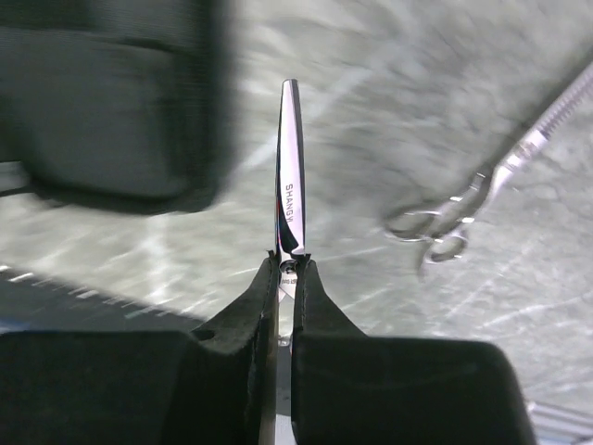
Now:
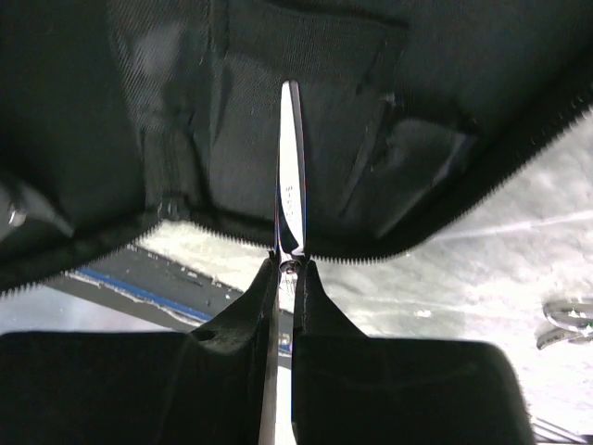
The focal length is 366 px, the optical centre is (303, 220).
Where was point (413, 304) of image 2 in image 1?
hidden
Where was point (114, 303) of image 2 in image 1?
hidden
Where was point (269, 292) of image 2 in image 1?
on the gripper
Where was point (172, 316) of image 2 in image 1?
hidden
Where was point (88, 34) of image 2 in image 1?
out of view
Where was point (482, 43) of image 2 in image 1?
out of view
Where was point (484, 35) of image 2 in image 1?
out of view
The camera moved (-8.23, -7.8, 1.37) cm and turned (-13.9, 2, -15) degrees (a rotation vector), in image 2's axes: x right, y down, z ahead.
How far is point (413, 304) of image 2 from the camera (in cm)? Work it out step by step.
In image 1: hidden, so can't triangulate
Depth: about 20.6 cm
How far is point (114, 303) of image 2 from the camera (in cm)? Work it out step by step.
In image 1: hidden, so can't triangulate
Depth: about 27.2 cm
